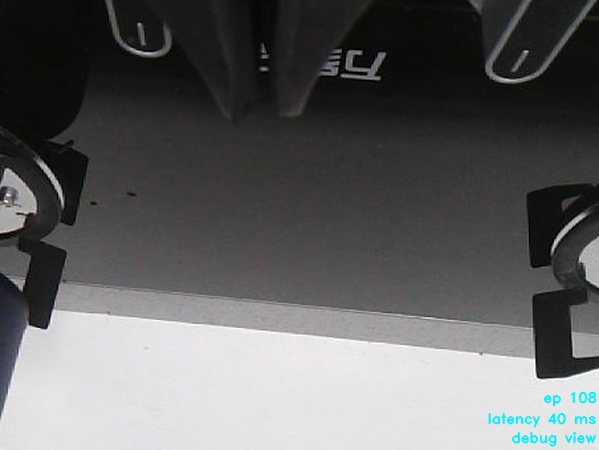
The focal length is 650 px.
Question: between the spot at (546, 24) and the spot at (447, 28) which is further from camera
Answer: The spot at (447, 28) is further away.

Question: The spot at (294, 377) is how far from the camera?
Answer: 0.551 m, roughly.

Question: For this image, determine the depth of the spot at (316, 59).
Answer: Maybe 0.092 m.

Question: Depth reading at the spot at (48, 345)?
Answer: 0.558 m.

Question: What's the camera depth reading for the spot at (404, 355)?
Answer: Estimated at 0.561 m.

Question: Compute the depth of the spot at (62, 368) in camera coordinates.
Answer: Around 0.550 m.

